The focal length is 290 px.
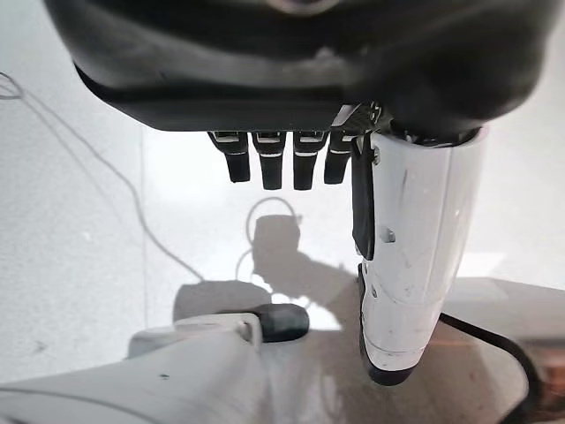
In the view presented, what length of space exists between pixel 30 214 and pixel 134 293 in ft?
0.85

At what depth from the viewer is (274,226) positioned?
517 mm

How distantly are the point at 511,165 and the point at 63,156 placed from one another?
84.2cm

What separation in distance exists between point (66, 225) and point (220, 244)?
29.6 cm

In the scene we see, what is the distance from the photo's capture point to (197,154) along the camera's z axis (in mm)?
548

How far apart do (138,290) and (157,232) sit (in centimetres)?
10.6

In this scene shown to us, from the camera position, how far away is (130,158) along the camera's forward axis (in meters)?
0.56

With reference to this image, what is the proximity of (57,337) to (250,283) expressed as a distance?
348mm

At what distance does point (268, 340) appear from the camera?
19.04 inches

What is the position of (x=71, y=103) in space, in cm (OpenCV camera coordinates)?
(-44.7, -21.2, 58.4)

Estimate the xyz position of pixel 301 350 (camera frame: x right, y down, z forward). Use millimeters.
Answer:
(18, 239, 484)

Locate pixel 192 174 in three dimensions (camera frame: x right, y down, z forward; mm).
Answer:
(-184, -63, 542)

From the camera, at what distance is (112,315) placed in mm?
507

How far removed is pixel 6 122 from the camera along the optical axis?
582mm

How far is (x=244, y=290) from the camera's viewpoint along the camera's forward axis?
50.4 centimetres

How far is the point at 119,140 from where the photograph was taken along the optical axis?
1.848ft

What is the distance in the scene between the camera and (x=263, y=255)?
1.676 ft

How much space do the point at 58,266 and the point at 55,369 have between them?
174 mm
